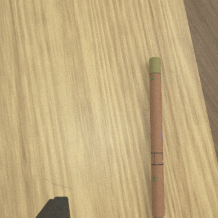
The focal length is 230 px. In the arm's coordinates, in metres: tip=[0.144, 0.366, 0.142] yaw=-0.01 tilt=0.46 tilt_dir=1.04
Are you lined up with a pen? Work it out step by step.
Pen: pixel (156, 138)
Where the gripper would land: (134, 183)
Error right in the picture ≈ 0.016 m
Error up in the picture ≈ 0.032 m
Picture right, in the arm's axes = (cos(yaw), sin(yaw)) = (cos(-0.01), sin(-0.01)) = (1.000, -0.010)
Picture up, in the arm's axes = (-sin(yaw), cos(yaw)) = (0.010, 1.000)
Move = error right × picture right + error up × picture up = 0.016 × (1.000, -0.010) + 0.032 × (0.010, 1.000) = (0.016, 0.032) m
Target = tip + move = (0.144, 0.366) + (0.016, 0.032) = (0.160, 0.398) m
Distance to move = √(0.016² + 0.032²) = 0.036 m
Lined up (within 0.02 m)? 0.036 ≥ 0.02, so no
